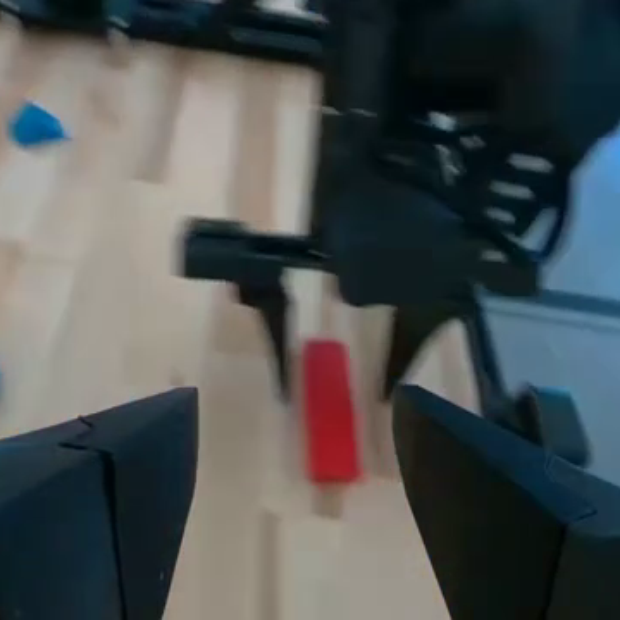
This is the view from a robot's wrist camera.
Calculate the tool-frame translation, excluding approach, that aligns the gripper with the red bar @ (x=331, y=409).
Aligning the claw with the red bar @ (x=331, y=409) in the end effector's frame takes 1.7 inches right and 4.6 inches down.
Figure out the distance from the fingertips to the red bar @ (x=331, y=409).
Measured at the fingertips, my distance to the red bar @ (x=331, y=409) is 9.6 inches.
